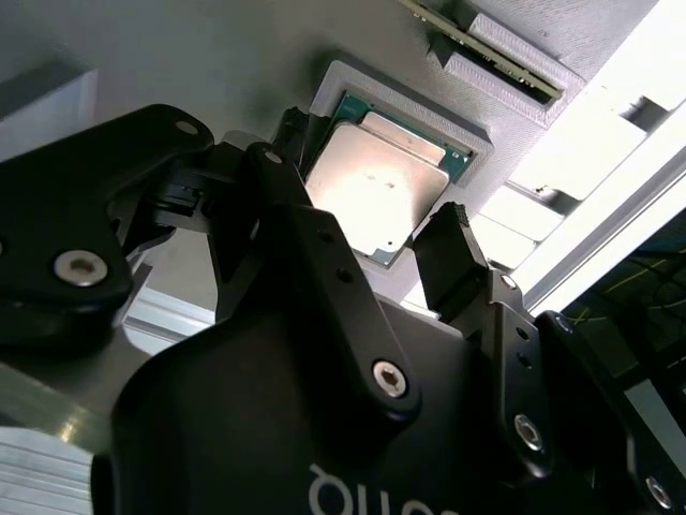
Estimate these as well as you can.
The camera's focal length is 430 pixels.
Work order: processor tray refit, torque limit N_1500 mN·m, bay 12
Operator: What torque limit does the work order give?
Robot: N_1500 mN·m
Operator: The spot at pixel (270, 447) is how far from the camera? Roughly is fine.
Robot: 6 cm.
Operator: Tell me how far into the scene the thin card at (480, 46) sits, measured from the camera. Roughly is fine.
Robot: 10 cm.
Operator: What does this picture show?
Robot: A black robotic gripper reaches toward a square metal-topped computer chip in a grey holder, with a thin circuit board standing in another holder nearby.
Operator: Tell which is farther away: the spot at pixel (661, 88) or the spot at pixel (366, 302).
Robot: The spot at pixel (661, 88).
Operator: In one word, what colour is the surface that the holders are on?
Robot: grey
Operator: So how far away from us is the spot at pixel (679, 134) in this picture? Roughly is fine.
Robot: 15 cm.
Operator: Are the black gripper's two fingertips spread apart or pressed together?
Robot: spread apart
